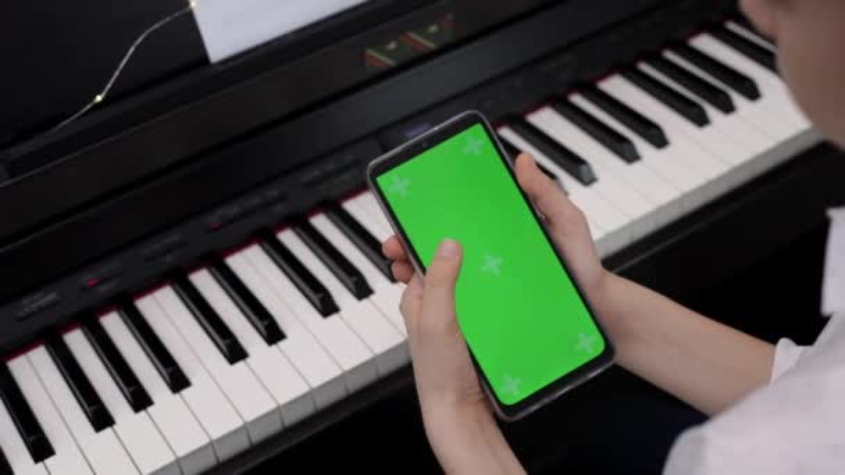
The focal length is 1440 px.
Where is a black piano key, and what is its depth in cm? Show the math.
Position in the image: (79, 385)
Opposite edges: (52, 338), (107, 428)
Size in pixels = sqrt((107 - 52)^2 + (428 - 338)^2) = 105 px
Physical size ≈ 7.2 cm
Depth = focal length * physical size / size in pixels = 1440 * 7.2 / 105 = 98.7 cm
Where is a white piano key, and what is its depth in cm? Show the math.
Position in the image: (199, 388)
Opposite edges: (143, 297), (236, 453)
Size in pixels = sqrt((236 - 143)^2 + (453 - 297)^2) = 182 px
Physical size ≈ 12.2 cm
Depth = focal length * physical size / size in pixels = 1440 * 12.2 / 182 = 96.5 cm
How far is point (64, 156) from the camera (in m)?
0.984
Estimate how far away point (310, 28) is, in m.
1.058
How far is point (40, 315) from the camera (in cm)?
100.3
